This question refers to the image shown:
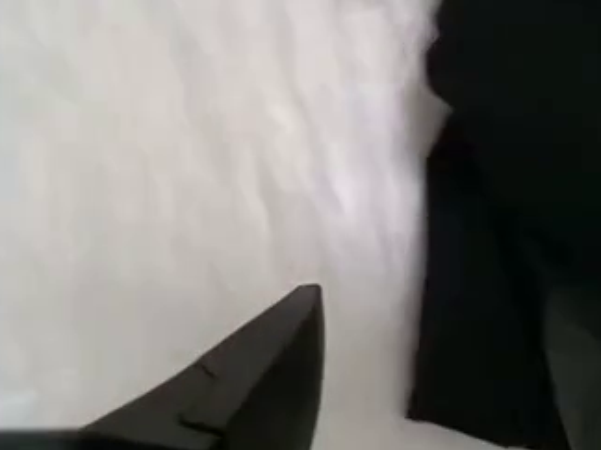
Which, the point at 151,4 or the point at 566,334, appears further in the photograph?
the point at 151,4

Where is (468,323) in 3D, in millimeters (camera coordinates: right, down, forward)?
(46, 27, 160)

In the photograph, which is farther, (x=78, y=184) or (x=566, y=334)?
(x=78, y=184)

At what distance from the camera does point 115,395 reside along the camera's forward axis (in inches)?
6.80

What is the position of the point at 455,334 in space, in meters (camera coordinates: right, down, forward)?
(0.043, 0.030, 0.161)

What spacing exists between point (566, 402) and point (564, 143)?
0.277 feet

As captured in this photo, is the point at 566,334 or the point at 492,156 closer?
the point at 566,334

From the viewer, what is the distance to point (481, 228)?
0.528 ft

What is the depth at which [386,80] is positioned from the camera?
168 millimetres

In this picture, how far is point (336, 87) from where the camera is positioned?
17.0 cm

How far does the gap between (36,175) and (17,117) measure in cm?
1.7

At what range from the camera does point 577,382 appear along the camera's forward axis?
0.09m

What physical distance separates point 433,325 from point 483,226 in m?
0.03

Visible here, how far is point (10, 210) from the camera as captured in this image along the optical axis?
0.18 meters

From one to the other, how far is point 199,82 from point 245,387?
124mm

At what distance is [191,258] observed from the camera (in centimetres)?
17.2

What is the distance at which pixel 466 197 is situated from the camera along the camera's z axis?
0.534 ft

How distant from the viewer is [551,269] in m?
0.15

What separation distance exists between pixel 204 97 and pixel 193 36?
18mm

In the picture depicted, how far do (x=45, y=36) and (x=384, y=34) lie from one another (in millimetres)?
97

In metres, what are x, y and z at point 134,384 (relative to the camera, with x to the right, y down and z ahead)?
(-0.045, 0.044, 0.173)
